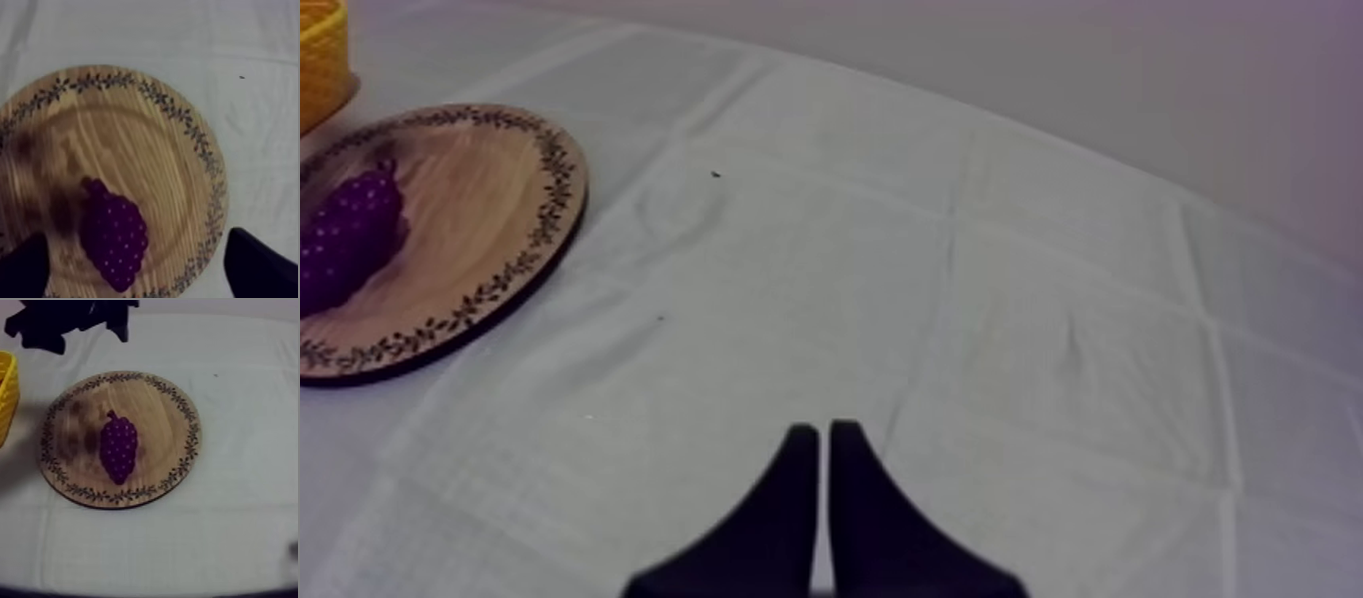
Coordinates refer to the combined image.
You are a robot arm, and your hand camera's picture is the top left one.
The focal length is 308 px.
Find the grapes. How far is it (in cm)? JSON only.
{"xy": [115, 242], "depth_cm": 36.1}
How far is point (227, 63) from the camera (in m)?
0.46
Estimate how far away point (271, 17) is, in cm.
49.4
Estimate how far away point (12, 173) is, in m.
0.38
